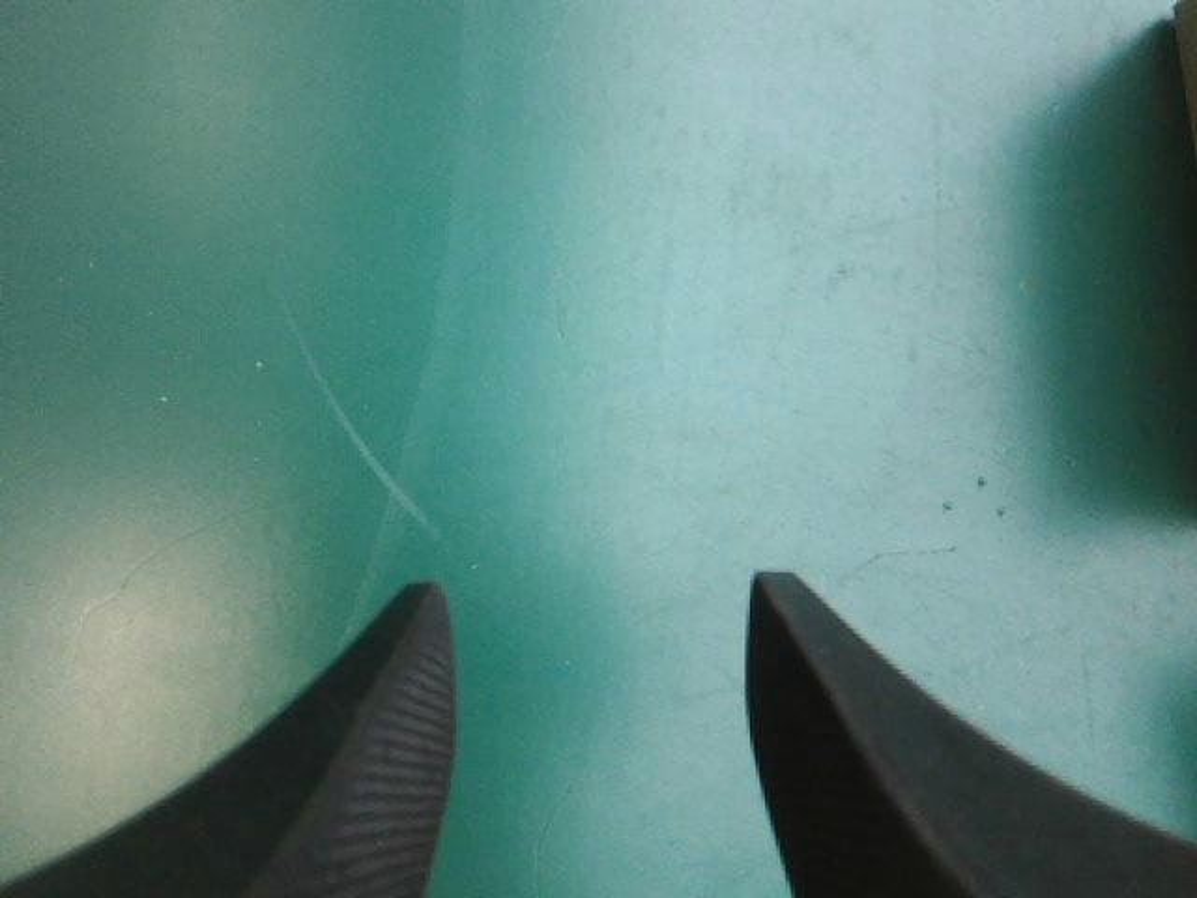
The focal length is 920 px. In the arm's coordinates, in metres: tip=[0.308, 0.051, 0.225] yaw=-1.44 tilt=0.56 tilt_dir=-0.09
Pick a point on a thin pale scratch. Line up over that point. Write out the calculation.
Thin pale scratch: at (380, 472)
Spot straight below the gripper: (530, 609)
Gap right in the picture ≈ -0.044 m
Gap up in the picture ≈ 0.041 m
Picture right, in the arm's axes = (cos(yaw), sin(yaw)) = (cos(-1.44), sin(-1.44)) = (0.130, -0.991)
Picture up, in the arm's axes = (-sin(yaw), cos(yaw)) = (0.991, 0.130)
Move = gap right × picture right + gap up × picture up = -0.044 × (0.130, -0.991) + 0.041 × (0.991, 0.130) = (0.035, 0.049) m
New position = tip + move = (0.308, 0.051) + (0.035, 0.049) = (0.343, 0.100) m
Distance to move = √(0.035² + 0.049²) = 0.060 m
Lined up already (within 0.02 m)? 0.060 ≥ 0.02, so no
